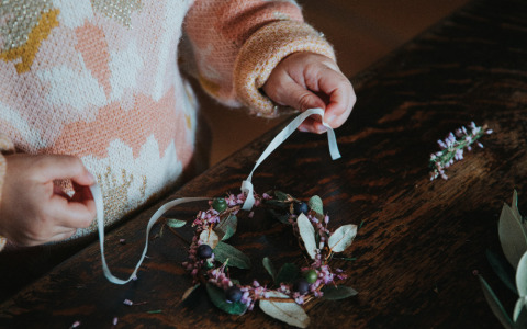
the dried flower sprig @ [455, 148] z-depth (cm):
55.1
distance from the dried flower sprig @ [455, 148] to point [139, 171] (cm):
24.0
viewer distance to point [369, 171] (cm):
54.7
dist point [20, 146] to point [369, 171] (cm):
25.0
point [20, 146] depth (from camera) (cm):
52.3
point [94, 127] camera depth (cm):
54.0
